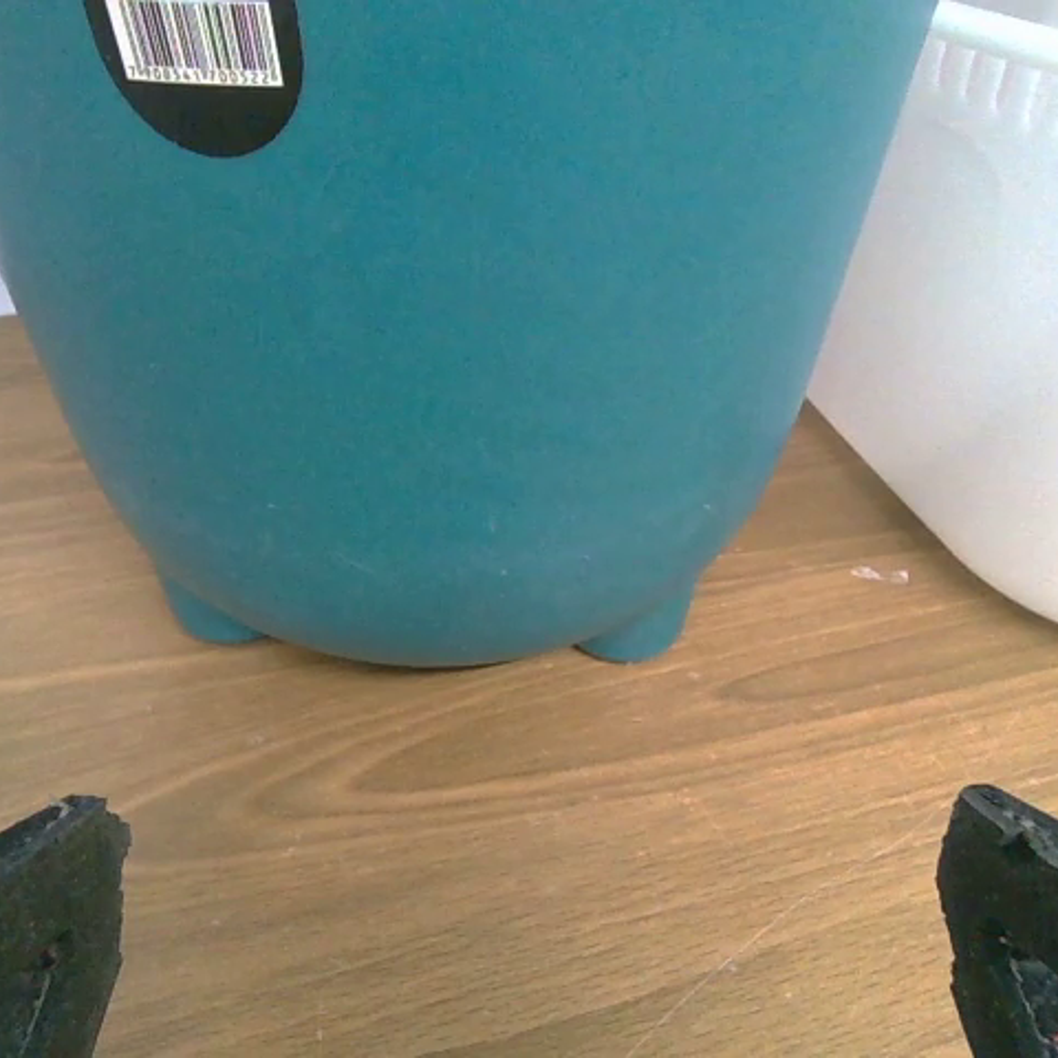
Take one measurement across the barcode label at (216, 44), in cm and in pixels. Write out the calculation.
Real size ≈ 2.1 cm
Edges: (117, 44), (276, 44)
Size in the image = 276 − 117 = 159 px
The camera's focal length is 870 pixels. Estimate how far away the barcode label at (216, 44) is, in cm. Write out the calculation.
Depth = focal length × real size ÷ size in the image = 870 × 2.1 ÷ 159 = 11.5 cm
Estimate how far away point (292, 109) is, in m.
0.117
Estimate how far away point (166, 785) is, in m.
0.205
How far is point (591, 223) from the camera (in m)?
0.133
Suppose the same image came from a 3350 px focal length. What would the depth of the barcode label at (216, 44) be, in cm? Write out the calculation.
Depth = focal length × real size ÷ size in the image = 3350 × 2.1 ÷ 159 = 44.2 cm
